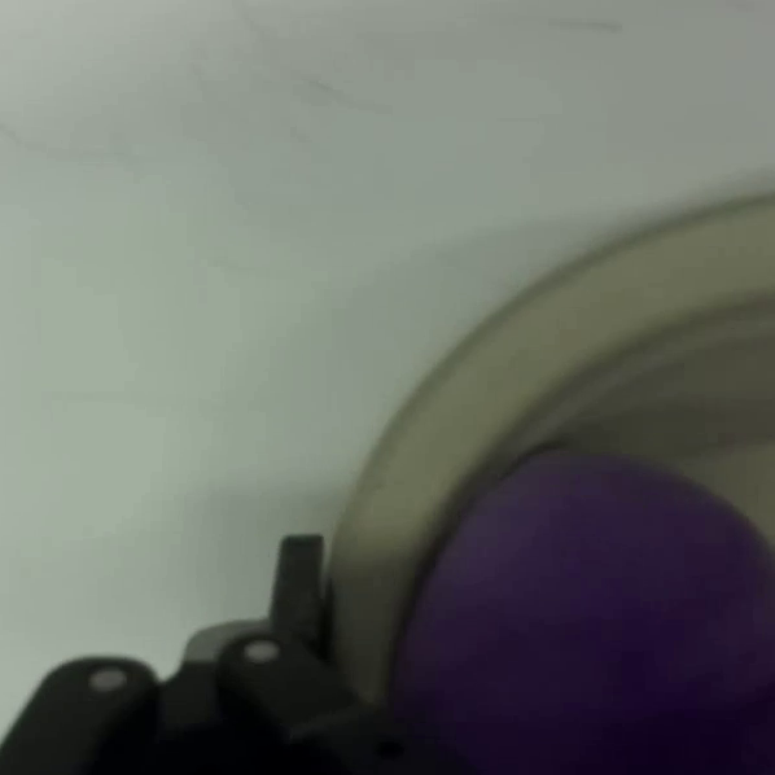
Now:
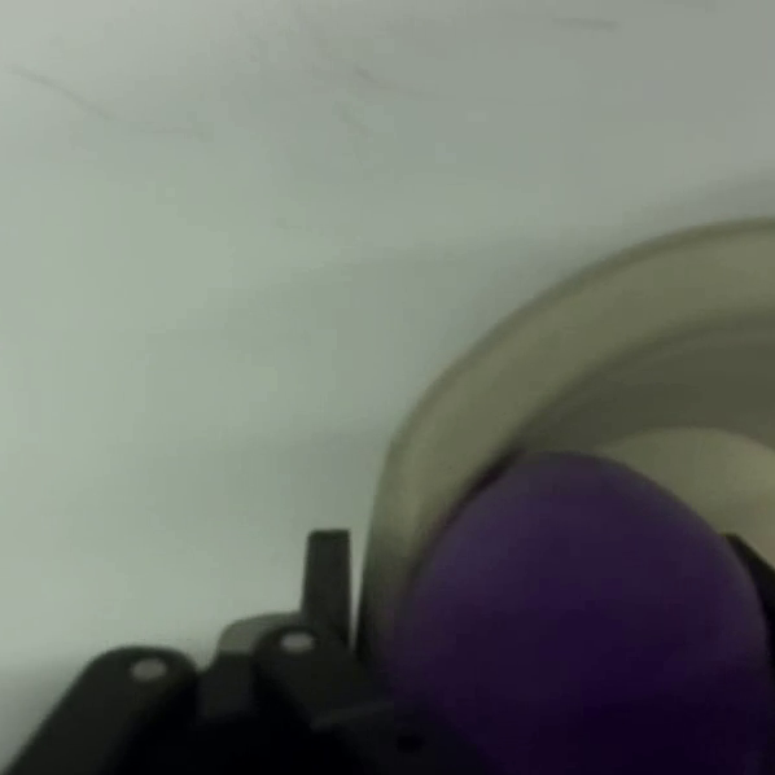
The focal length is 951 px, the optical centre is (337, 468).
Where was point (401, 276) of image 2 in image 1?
[368, 327]
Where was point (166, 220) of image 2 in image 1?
[88, 260]
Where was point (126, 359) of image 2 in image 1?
[40, 425]
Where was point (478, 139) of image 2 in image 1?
[460, 163]
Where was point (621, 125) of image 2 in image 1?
[631, 146]
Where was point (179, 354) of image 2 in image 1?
[104, 419]
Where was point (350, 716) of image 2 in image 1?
on the gripper
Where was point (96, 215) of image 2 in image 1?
[5, 253]
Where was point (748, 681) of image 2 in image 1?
on the gripper
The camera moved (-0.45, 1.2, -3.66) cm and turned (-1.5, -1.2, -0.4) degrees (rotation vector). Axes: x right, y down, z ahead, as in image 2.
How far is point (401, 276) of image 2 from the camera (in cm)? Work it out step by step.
Match in image 1: (368, 327)
Lens distortion: small
Corrected for the turn = (368, 327) rotated by (1.5, 1.2, 0.4) degrees = (389, 302)
Disparity in y = 302 - 276 = 26 px
Pixels from centre = 302 - 468 = -166 px
Depth = (focal length * move down - pixels from centre * move ahead) / disparity = (951 * 1.2 - (-166) * (-3.66)) / 26 = (1141.2 - 607.56) / 26 = 533.64 / 26 = 20.5 cm
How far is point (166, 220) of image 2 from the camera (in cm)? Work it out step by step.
Match in image 1: (88, 260)
Lens distortion: small
Corrected for the turn = (88, 260) rotated by (1.5, 1.2, 0.4) degrees = (109, 233)
Disparity in x = 109 - 166 = -57 px
Pixels from centre = 109 - 337 = -228 px
Depth = (focal length * move right - pixels from centre * move ahead) / disparity = (951 * (-0.45) - (-228) * (-3.66)) / (-57) = (-427.95 - 834.48) / (-57) = -1262.43 / (-57) = 22.1 cm
